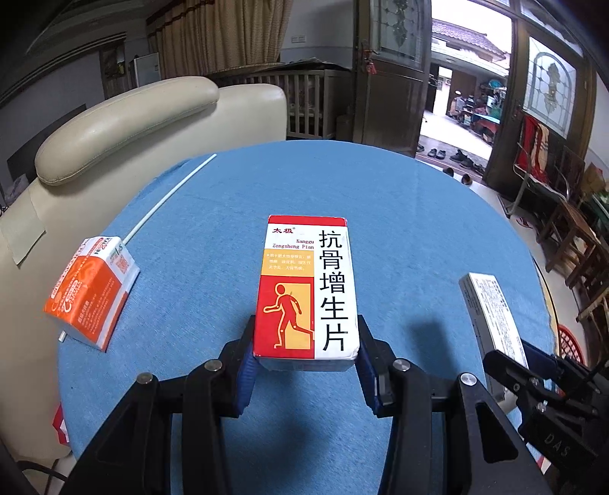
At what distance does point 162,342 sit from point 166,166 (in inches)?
18.81

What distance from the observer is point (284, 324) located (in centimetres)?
9.7

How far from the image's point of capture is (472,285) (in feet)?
0.51

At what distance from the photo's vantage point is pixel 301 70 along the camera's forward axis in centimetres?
145.2

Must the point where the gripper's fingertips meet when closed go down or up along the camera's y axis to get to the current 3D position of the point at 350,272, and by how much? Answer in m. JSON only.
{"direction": "up", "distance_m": 0.029}

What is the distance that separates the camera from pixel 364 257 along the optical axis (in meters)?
0.29

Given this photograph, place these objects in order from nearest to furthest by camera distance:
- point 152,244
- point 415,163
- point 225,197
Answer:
point 152,244
point 225,197
point 415,163

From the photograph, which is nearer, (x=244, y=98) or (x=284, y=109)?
(x=244, y=98)

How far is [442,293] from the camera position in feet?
0.83

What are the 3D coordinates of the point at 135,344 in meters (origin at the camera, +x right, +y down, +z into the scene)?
(-0.191, 0.095, 0.201)

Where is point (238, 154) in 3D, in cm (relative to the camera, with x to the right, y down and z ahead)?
(-17.4, -28.7, 56.1)

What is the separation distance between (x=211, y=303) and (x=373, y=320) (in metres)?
0.18

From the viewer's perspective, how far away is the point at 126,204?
16.63 inches

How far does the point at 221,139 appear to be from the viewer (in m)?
0.61

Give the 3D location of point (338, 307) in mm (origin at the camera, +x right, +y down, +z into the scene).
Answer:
(16, 21, 103)

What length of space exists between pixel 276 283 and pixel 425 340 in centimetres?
19.0

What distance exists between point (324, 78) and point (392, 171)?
5.190 ft

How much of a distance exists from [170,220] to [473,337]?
0.48m

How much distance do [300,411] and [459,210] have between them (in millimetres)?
445

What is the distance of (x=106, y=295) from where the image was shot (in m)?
0.20

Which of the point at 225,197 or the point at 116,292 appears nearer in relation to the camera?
the point at 116,292

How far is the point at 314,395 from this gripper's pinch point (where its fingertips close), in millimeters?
97

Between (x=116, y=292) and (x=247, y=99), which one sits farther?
(x=247, y=99)

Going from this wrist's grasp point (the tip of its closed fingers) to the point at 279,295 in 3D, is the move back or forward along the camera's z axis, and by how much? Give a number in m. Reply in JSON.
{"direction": "back", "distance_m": 0.026}

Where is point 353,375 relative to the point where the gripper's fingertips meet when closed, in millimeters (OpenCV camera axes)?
(45, 69, 62)

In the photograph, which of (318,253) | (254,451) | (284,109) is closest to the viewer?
(318,253)

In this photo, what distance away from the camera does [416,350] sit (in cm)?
20.5
